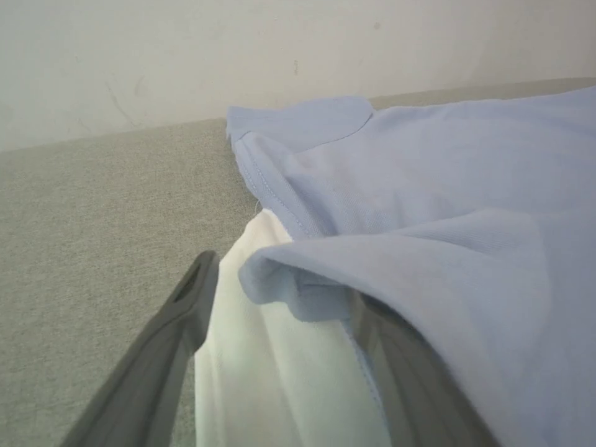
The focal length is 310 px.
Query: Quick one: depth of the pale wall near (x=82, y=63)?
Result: About 36.3 cm from the camera.
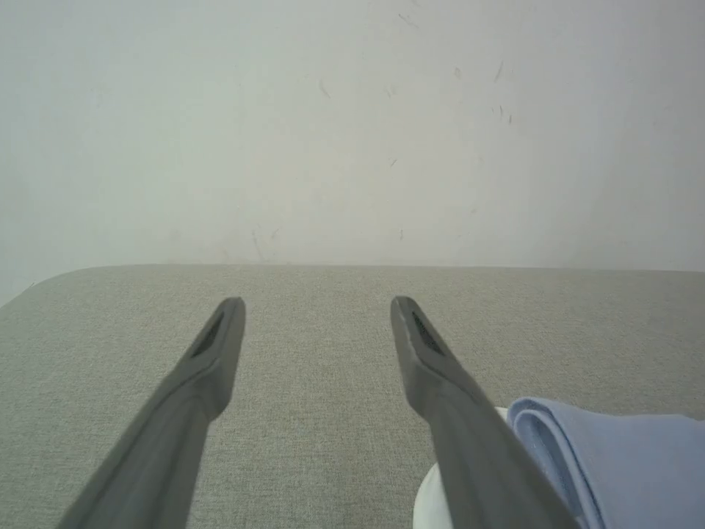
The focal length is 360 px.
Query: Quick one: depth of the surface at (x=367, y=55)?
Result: About 50.0 cm from the camera.
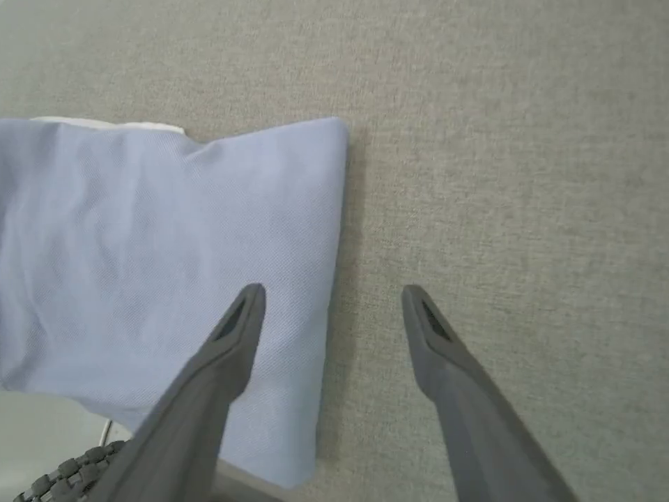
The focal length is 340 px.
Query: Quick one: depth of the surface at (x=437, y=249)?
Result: About 15.1 cm from the camera.
